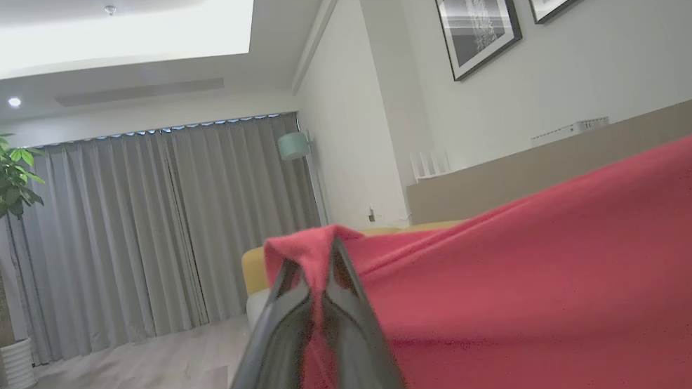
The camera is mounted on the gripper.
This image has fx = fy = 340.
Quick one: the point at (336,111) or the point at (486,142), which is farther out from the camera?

the point at (336,111)

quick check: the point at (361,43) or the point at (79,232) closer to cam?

the point at (361,43)

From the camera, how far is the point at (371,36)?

7.0 ft

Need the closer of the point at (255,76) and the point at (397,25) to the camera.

the point at (397,25)

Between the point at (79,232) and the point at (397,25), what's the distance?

10.8 ft

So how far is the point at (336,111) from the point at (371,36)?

2.5 ft

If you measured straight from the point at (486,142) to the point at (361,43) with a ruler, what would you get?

3.3 ft

